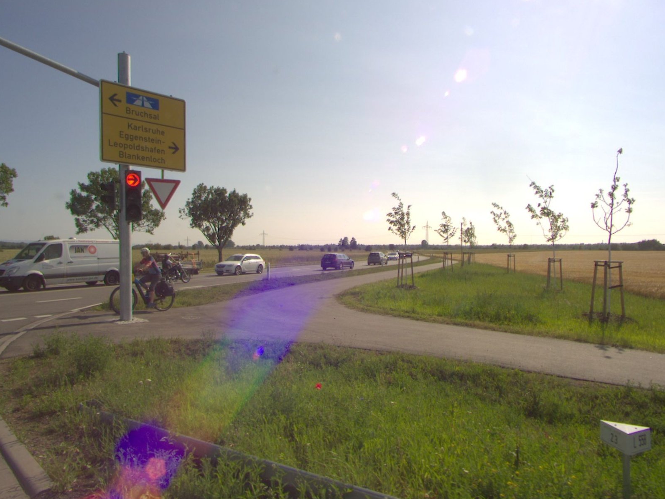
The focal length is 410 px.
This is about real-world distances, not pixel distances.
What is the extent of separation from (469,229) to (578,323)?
122 feet

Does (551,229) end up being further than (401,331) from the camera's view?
Yes

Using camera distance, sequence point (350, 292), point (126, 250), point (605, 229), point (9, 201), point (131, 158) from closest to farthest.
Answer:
point (131, 158)
point (605, 229)
point (350, 292)
point (126, 250)
point (9, 201)

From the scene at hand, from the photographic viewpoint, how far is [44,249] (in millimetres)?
17698

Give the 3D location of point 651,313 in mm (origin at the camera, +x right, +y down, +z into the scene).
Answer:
(10590, 2039, 14165)

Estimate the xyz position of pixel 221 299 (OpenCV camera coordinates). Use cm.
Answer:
(-409, 178, 1492)

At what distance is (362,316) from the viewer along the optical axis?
476 inches

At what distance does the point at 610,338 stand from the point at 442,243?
24064 millimetres

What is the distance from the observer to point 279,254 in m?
72.7

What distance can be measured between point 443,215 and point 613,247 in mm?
20998

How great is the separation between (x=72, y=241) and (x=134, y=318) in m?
11.9

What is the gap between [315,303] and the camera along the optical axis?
582 inches

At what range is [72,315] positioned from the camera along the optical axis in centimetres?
978

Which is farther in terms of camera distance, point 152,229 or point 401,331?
point 152,229

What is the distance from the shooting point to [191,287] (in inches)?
717

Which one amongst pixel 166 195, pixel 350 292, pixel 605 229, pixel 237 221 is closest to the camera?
pixel 166 195

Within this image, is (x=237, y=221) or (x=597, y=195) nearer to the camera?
(x=597, y=195)

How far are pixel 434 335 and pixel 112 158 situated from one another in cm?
825

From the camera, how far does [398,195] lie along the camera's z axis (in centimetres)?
2203

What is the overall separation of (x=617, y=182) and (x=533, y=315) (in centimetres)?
556

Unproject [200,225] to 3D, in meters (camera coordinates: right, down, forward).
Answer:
(-16.17, -2.81, 49.42)

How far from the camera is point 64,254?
60.5 ft

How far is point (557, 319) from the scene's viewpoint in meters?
12.5
